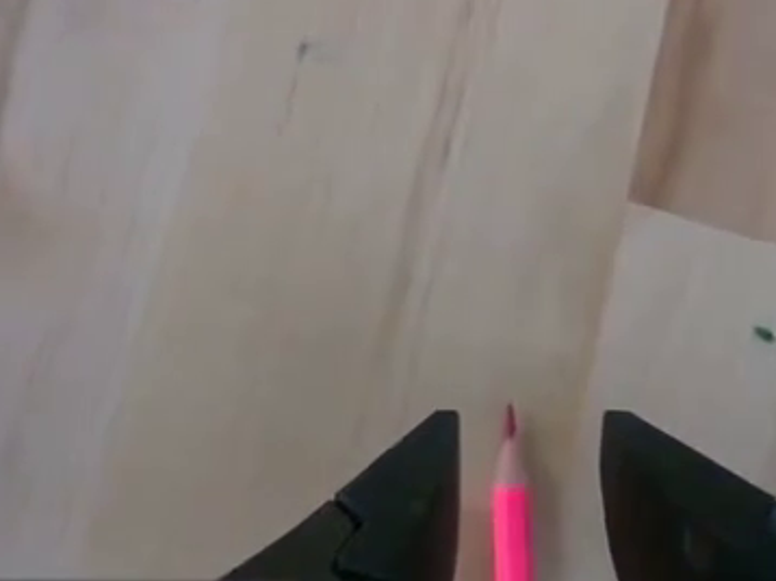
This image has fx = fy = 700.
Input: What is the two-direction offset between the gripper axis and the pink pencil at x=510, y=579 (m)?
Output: 0.004 m left / 0.037 m down
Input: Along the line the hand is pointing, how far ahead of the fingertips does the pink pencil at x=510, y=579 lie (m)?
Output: 0.014 m
